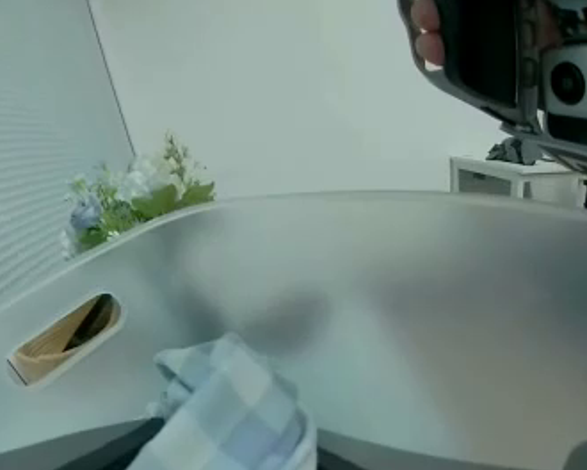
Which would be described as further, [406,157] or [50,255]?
[406,157]

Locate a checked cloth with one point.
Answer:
[219,458]

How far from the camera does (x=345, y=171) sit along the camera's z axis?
135.7 centimetres

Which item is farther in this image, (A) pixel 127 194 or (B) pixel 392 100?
(B) pixel 392 100

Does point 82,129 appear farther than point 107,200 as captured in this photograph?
Yes

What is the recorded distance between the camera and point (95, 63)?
89.1 cm

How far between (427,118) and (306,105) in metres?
0.562

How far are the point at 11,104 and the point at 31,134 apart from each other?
0.300ft

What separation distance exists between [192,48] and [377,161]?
1.025 m

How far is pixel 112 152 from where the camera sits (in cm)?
92.3

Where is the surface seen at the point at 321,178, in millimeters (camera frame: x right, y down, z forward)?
(137, -273, 1371)

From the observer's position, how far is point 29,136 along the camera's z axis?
451 mm

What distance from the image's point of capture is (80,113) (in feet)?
2.365

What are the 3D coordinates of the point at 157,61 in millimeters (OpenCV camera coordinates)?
(-587, -881, 1126)

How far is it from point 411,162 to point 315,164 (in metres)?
0.457

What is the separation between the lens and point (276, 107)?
1305 mm

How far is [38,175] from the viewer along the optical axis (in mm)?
464

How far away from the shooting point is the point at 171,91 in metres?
1.172
